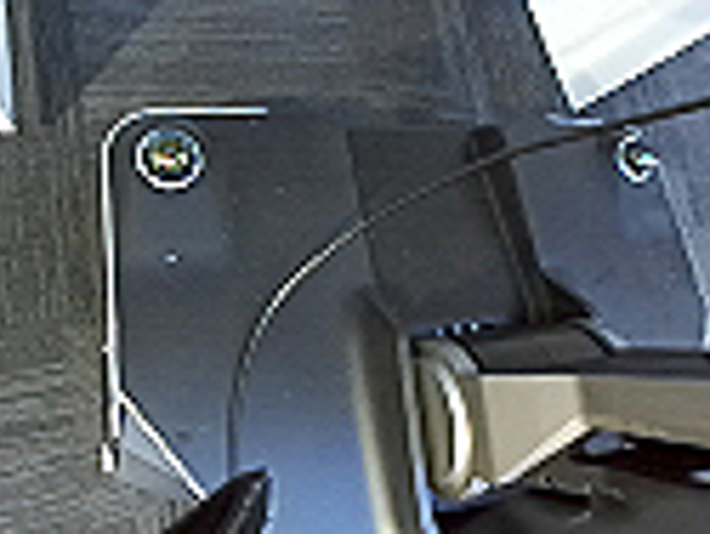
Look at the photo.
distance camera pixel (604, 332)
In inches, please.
17.9 in.

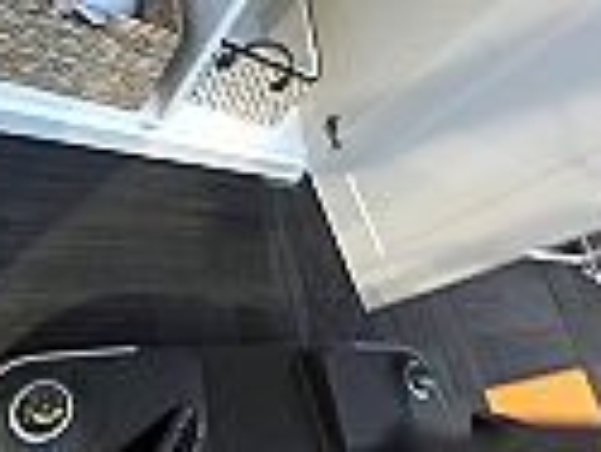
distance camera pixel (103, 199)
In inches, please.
31.2 in.

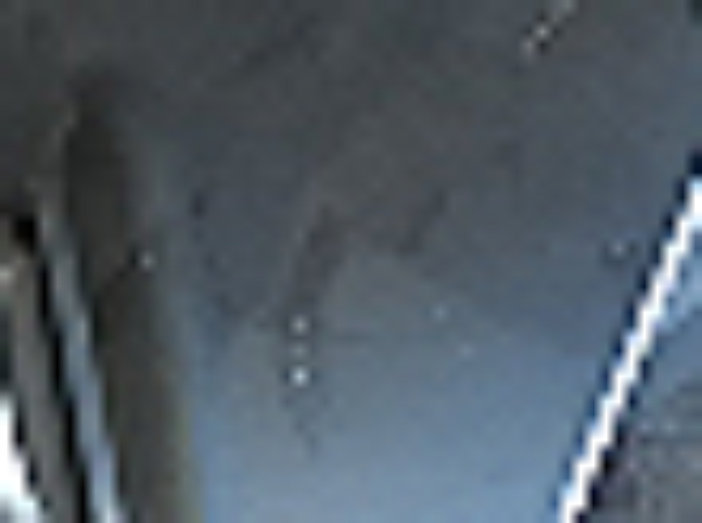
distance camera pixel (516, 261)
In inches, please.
15.9 in.

